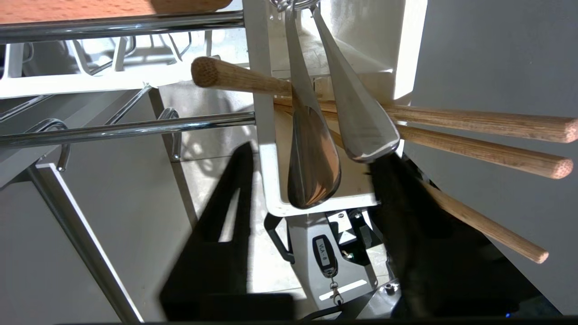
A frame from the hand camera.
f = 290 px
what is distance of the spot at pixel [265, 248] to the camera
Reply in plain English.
Around 113.2 cm.
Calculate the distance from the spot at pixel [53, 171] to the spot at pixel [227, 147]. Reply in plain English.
About 51.2 cm, straight-line.
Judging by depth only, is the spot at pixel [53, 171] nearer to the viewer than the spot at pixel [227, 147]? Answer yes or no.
Yes.
